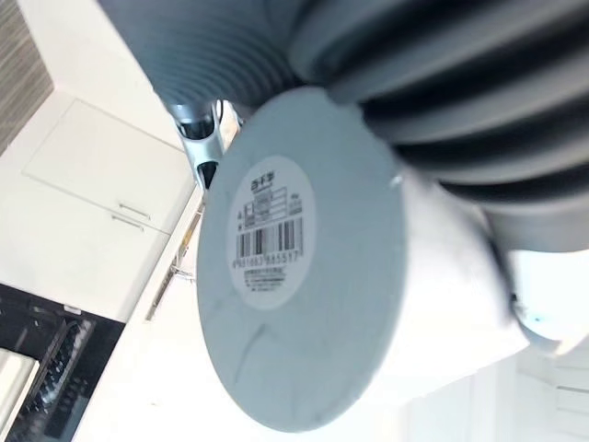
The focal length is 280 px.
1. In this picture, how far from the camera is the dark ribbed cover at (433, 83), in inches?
1.9 inches
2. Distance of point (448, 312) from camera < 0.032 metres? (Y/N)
N
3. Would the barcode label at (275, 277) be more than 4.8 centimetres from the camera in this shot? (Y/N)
Y
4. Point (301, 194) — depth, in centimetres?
7.4 centimetres
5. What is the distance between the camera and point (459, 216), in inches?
2.5 inches
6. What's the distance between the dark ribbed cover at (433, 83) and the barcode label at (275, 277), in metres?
0.058 metres
